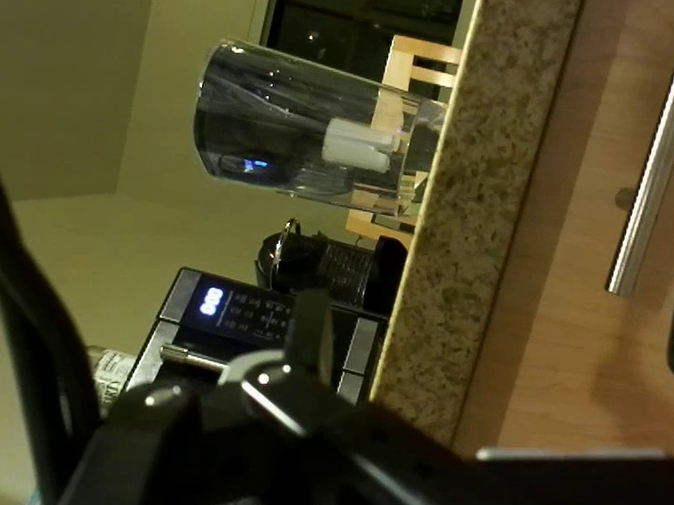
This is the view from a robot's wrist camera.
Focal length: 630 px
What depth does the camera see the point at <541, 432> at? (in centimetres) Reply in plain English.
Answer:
Maybe 29.9 cm.
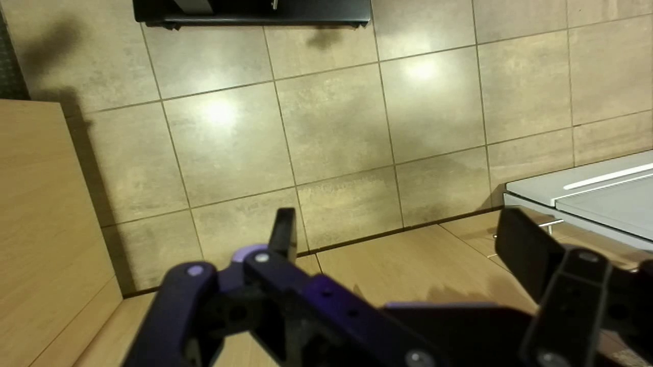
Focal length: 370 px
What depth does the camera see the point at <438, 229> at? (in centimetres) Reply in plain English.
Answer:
Maybe 117.6 cm.
